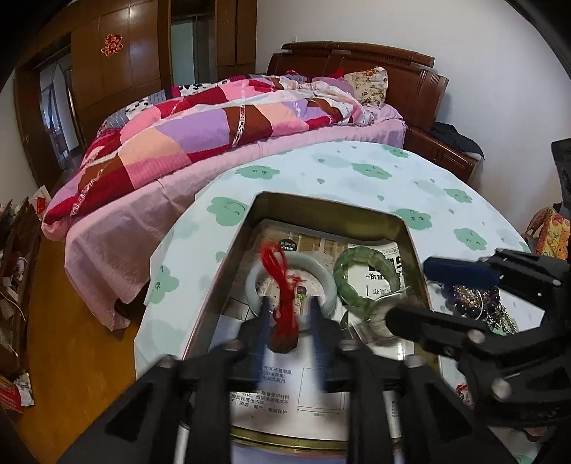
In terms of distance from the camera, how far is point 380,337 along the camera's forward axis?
5.85 inches

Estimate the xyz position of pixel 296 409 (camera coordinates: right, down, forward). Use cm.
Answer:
(0.5, 10.6, 11.3)

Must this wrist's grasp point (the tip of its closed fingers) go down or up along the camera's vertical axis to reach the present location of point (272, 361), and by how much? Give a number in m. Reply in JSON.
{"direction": "down", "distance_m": 0.046}

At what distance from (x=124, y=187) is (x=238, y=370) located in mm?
697

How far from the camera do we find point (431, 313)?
82mm

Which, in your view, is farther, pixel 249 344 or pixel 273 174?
pixel 273 174

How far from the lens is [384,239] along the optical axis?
0.221 m

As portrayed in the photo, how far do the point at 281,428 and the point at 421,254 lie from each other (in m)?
0.227

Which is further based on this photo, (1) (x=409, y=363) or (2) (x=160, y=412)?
(1) (x=409, y=363)

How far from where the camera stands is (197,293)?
17.4 cm

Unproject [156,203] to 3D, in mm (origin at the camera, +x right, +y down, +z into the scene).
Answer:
(-400, -129, 577)

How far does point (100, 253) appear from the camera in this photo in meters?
0.507

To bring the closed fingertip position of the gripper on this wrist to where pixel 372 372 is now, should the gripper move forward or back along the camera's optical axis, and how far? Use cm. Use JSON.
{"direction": "back", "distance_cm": 6.9}

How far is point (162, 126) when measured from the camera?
1.963ft

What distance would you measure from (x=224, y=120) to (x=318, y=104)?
1.884 feet

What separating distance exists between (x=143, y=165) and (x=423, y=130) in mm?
1637

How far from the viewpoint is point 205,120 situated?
0.651 m

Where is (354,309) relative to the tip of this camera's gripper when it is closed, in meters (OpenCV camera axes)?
(0.056, 0.019, 0.042)

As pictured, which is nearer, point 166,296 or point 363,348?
point 363,348

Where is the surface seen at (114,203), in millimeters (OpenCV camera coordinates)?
(-528, -130, 504)

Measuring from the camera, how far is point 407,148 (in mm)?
1264

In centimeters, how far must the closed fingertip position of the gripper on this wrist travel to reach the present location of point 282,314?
1.8

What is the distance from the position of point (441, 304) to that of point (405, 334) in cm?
12.9

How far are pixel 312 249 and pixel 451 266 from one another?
0.133 metres

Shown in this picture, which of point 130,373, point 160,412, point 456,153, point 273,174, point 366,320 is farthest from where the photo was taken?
point 456,153

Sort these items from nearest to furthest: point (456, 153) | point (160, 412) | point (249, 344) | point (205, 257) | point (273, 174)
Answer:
point (160, 412)
point (249, 344)
point (205, 257)
point (273, 174)
point (456, 153)

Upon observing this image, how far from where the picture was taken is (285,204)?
0.708ft
